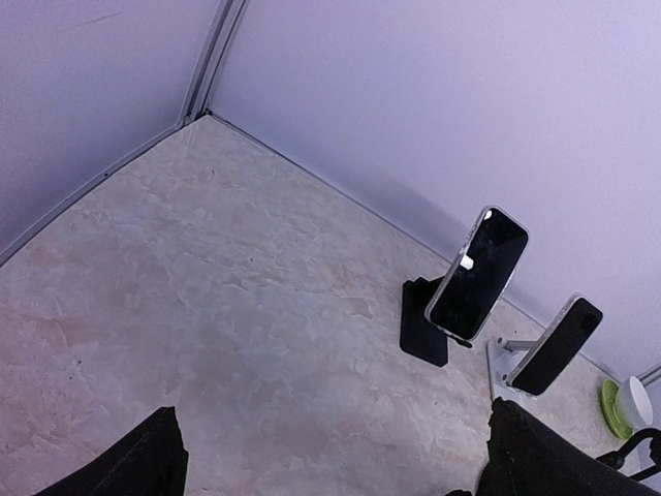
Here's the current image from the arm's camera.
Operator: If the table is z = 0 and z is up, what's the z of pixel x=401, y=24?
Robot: 26.2 cm
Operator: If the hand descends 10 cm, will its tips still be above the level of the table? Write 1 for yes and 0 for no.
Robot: 1
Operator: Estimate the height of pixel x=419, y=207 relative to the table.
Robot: 3.7 cm
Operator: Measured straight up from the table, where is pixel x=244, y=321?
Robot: 0.0 cm
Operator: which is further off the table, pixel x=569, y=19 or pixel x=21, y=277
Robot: Pixel x=569, y=19
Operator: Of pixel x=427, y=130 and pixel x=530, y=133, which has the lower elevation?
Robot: Pixel x=427, y=130
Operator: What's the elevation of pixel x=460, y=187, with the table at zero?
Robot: 10.8 cm
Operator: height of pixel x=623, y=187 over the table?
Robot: 29.1 cm
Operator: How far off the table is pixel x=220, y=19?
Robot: 15.1 cm
